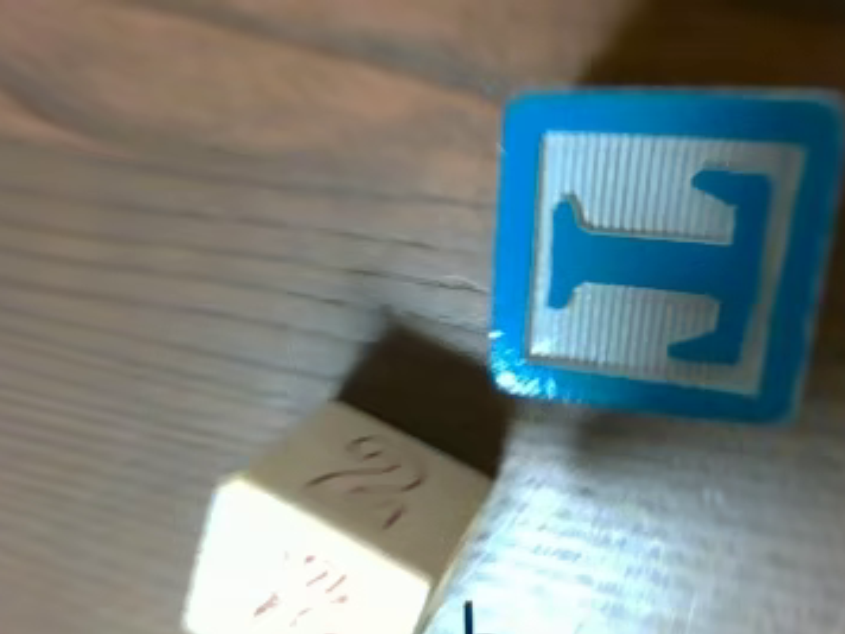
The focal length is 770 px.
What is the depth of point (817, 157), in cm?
6.6
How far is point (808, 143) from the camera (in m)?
0.066
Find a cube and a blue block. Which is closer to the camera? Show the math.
Cube: pixel (340, 518), depth: about 9.8 cm
Blue block: pixel (668, 203), depth: about 7.0 cm
Compare the depths: 7.0 < 9.8
Closer to the camera: blue block
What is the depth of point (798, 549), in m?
0.108
